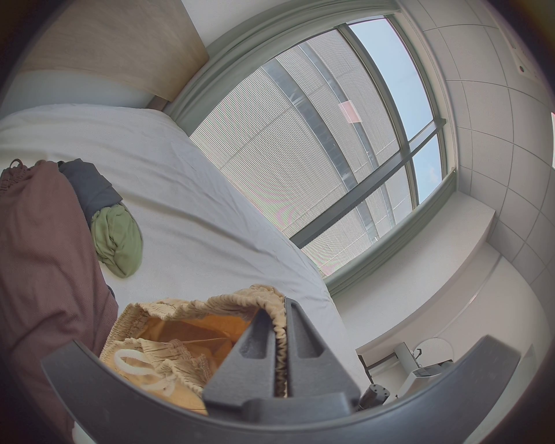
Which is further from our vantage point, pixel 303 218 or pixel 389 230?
pixel 389 230

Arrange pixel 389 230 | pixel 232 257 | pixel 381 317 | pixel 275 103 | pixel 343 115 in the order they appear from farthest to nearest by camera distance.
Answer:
1. pixel 389 230
2. pixel 381 317
3. pixel 343 115
4. pixel 275 103
5. pixel 232 257

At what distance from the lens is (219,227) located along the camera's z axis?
537 millimetres

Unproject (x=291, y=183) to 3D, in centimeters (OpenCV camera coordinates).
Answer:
(13.2, -34.3, 131.4)

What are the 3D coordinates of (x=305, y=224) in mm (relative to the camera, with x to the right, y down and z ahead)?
(300, 18, 1557)

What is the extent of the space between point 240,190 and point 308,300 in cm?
98.2

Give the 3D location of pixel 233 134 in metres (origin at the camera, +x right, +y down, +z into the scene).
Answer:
(-0.330, -0.669, 1.015)

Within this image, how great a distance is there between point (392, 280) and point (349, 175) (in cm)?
148.8

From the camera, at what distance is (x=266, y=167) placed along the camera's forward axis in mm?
1197

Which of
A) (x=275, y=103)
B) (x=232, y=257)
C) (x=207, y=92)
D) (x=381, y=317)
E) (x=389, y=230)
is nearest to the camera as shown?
(x=232, y=257)

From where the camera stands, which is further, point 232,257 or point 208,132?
point 208,132

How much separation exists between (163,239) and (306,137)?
4.032 feet

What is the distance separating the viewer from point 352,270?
1717 millimetres

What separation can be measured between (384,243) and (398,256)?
0.438 metres

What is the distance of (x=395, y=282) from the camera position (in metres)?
1.555

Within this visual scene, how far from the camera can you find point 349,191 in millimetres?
1463

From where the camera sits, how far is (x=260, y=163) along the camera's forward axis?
3.845 ft

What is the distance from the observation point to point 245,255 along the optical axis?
57.1 centimetres

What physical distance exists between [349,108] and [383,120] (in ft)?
1.461

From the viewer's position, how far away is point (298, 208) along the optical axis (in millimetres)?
1450

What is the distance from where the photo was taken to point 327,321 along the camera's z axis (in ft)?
2.571

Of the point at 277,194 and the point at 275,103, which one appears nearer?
the point at 275,103

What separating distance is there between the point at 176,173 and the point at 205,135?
679 mm
